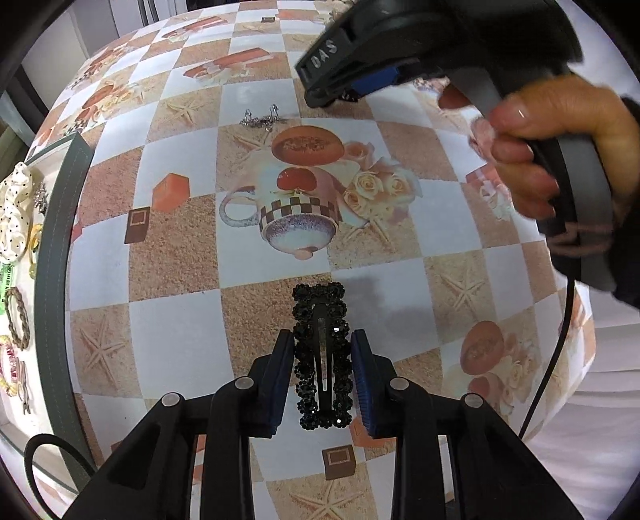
Input: Distance of the table at <180, 340> from the lens?
Output: ~0.124 metres
Input: Say whether the point at <168, 161> sits closer to the lens than the black beaded snap hair clip at <323, 356> does.
Output: no
Input: How far are the black beaded snap hair clip at <323, 356> and the table at <180, 340> from each other?
Output: ~0.084 metres
Input: Next: the point at <237, 116> or the point at <351, 346>, which is closer to the camera?
Output: the point at <351, 346>
Input: Give me the range from the camera to the point at <267, 150>.
Output: ~0.159 metres
Input: Guess how far the point at <303, 201> is from the lens.
Output: ~0.154 metres
Input: So how far is the point at <199, 440> from the point at <303, 201>?
Output: ~0.164 metres
